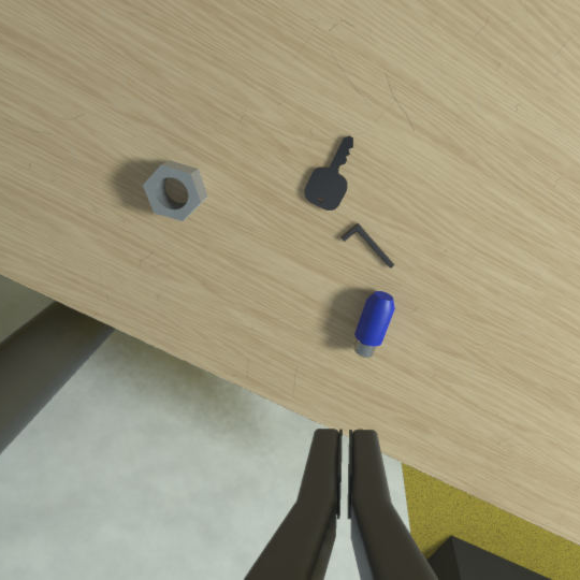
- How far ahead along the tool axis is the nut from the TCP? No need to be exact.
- About 9 inches
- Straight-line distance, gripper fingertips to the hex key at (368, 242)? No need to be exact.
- About 9 inches
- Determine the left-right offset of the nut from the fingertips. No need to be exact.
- Left: 5 inches
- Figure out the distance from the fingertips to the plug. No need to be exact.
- About 9 inches
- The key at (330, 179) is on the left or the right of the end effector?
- Left
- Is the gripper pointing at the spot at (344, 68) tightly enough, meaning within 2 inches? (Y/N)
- N
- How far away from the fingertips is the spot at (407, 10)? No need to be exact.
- About 10 inches
